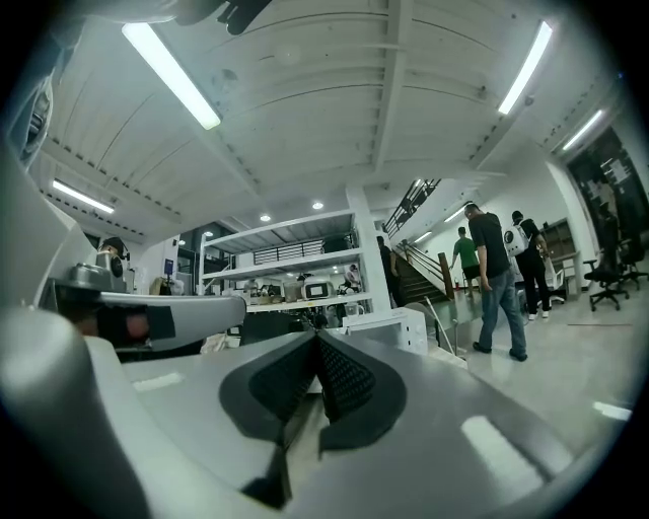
Input: Camera distance of the spot at pixel (286, 243)? Roughly is fine.
Output: The spot at pixel (286, 243) sits about 2.1 meters away.
Input: From where the camera stands, is the spot at pixel (183, 260) or the spot at pixel (213, 206) closer?
Output: The spot at pixel (213, 206) sits closer.
Input: Please report the distance between the lens and the spot at pixel (369, 156). Roughly is fine.
Output: About 1.9 meters from the camera.
Input: Camera-to-spot at pixel (326, 191) range? Roughly is fine.
Output: Roughly 2.3 meters from the viewpoint.
